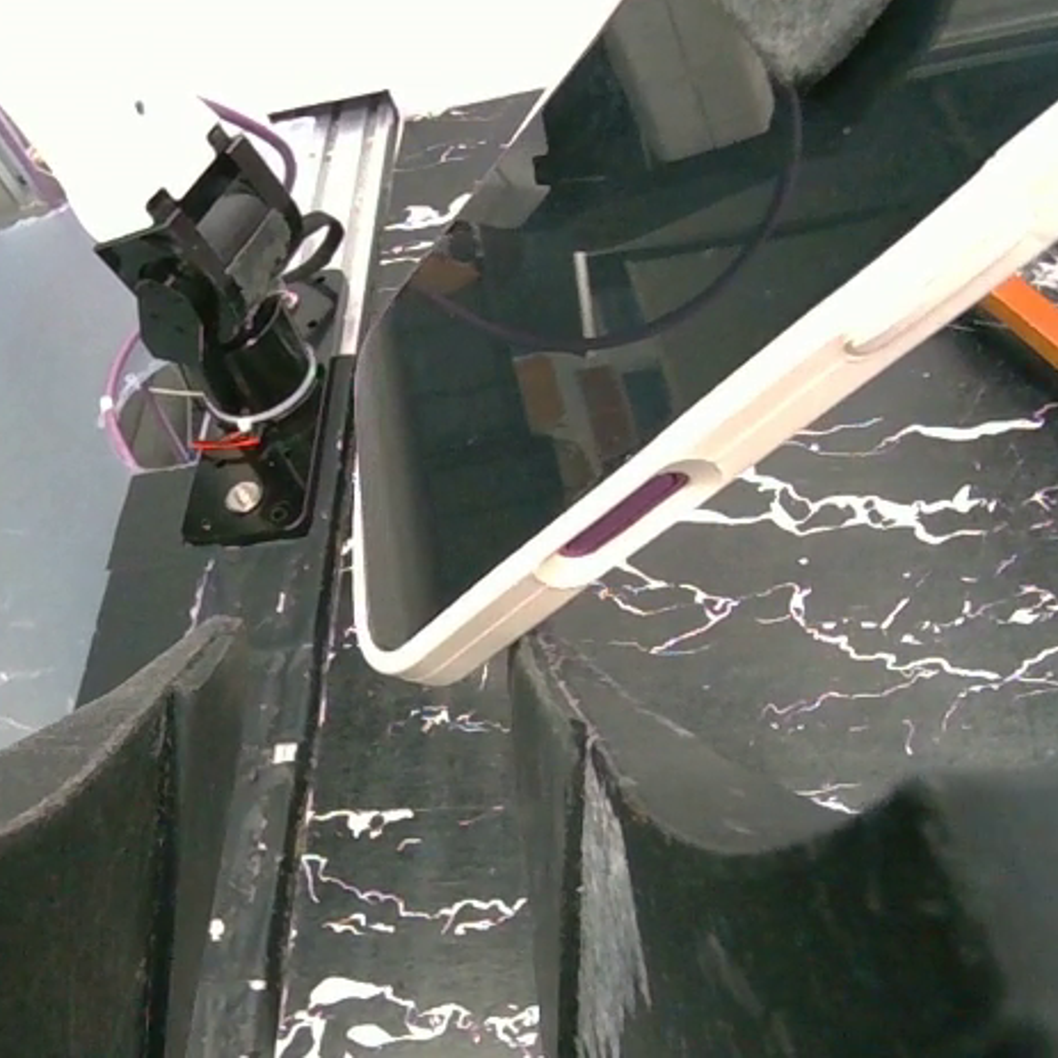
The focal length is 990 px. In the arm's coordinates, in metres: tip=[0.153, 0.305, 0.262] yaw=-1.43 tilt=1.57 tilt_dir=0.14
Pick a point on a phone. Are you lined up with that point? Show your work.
Phone: pixel (661, 293)
Spot straight below the gripper: (372, 636)
Offset right in the picture ~ 0.048 m
Offset up in the picture ~ 0.009 m
Picture right, in the arm's axes = (cos(yaw), sin(yaw)) = (cos(-1.43), sin(-1.43)) = (0.140, -0.990)
Picture up, in the arm's axes = (-sin(yaw), cos(yaw)) = (0.990, 0.140)
Move = offset right * picture right + offset up * picture up = 0.048 * (0.140, -0.990) + 0.009 * (0.990, 0.140) = (0.016, -0.046) m
Target = tip + move = (0.153, 0.305) + (0.016, -0.046) = (0.169, 0.259) m
Length of the move = sqrt(0.016**2 + (-0.046)**2) = 0.049 m
Lined up (within 0.02 m)? 0.049 >= 0.02, so no
